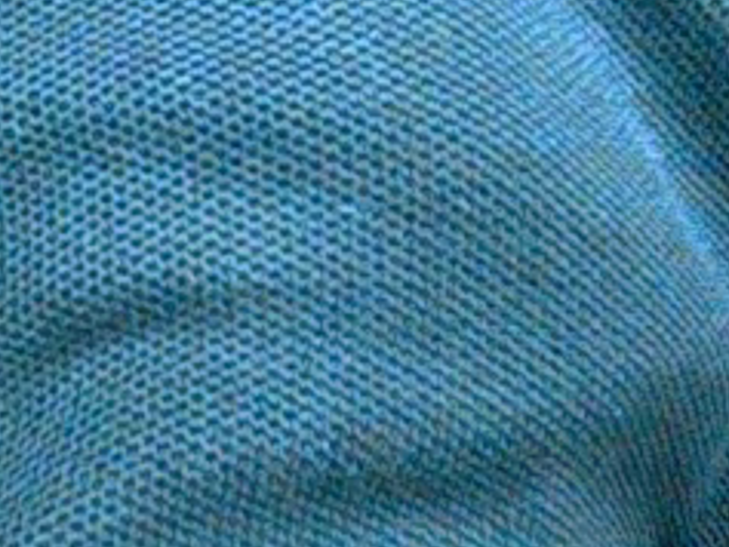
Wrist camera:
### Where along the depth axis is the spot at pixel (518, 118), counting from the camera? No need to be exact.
0.08 m

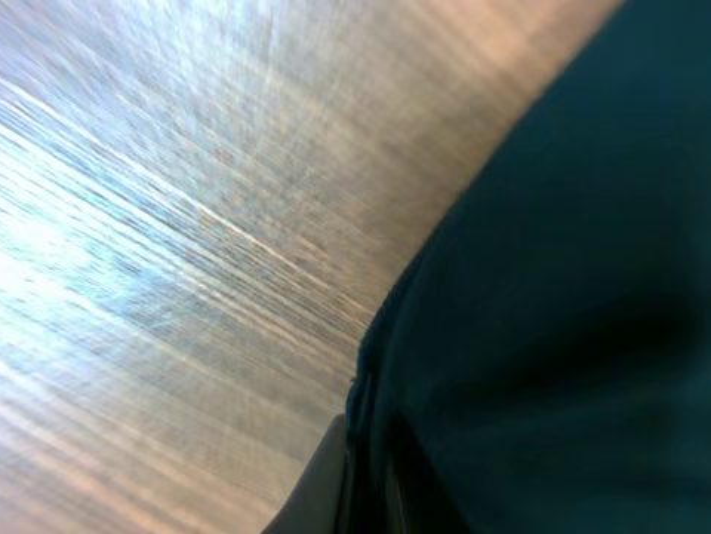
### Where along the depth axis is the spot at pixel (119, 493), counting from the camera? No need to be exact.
0.13 m

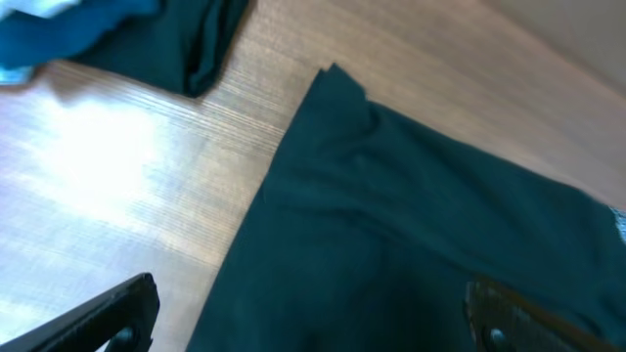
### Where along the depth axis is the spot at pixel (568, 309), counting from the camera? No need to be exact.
0.35 m

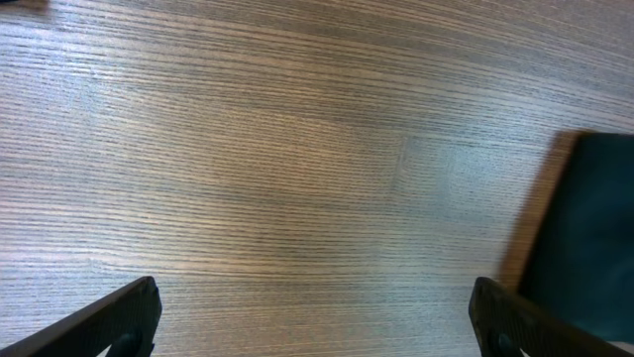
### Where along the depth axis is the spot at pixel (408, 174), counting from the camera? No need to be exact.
0.20 m

